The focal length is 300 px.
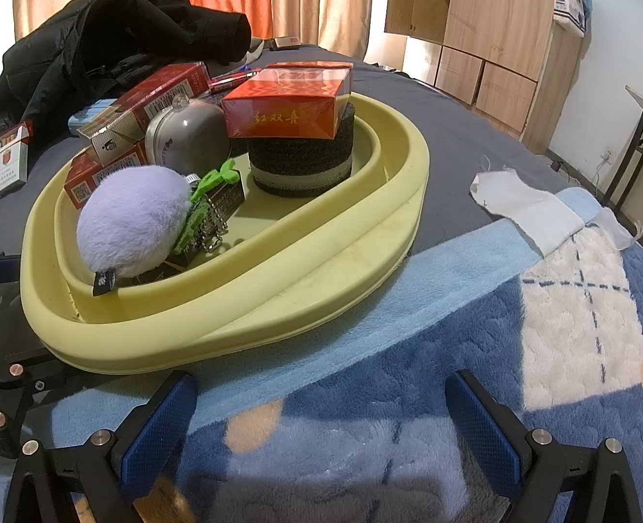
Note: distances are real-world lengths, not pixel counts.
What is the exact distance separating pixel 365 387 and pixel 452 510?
0.065m

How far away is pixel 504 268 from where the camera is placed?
12.5cm

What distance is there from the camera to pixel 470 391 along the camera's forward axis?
0.090 meters

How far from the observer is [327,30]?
1.368 meters

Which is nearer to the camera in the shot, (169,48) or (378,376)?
(378,376)

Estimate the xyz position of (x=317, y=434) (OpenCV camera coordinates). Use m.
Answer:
(-0.001, 0.067, 0.105)

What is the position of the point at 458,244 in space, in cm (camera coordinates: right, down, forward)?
(6.5, -0.9, 13.5)

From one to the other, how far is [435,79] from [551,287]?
1.847 m

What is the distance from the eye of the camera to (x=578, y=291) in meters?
0.114

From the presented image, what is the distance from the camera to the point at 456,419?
3.78 inches

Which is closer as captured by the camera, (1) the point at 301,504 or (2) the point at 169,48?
(1) the point at 301,504

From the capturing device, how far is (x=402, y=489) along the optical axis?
85 mm

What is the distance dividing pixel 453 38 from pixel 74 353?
189.5cm

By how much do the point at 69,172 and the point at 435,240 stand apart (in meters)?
0.255

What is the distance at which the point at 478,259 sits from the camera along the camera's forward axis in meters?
0.129

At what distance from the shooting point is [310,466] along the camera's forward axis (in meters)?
0.096

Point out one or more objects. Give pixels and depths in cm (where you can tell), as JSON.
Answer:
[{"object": "red box", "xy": [289, 105]}, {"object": "open cigarette pack", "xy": [11, 159]}, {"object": "black foam cylinder", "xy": [304, 159]}, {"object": "pale yellow basin", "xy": [270, 295]}, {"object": "silver round clock", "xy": [187, 137]}, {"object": "blue plaid blanket", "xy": [464, 344], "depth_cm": 11.5}]

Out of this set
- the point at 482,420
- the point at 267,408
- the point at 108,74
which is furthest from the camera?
the point at 108,74
